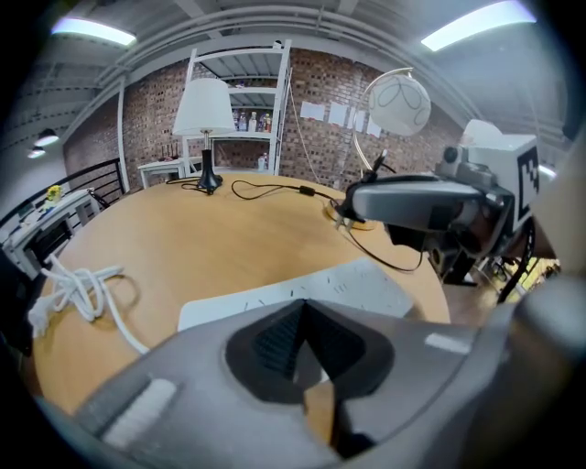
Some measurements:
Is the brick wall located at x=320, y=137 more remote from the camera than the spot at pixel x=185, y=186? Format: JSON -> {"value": true}
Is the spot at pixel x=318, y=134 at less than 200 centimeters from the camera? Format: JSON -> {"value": true}
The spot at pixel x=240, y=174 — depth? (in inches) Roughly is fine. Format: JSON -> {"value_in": 26}
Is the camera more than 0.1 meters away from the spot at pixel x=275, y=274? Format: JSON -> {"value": true}
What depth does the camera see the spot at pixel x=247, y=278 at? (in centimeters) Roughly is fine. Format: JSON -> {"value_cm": 15}
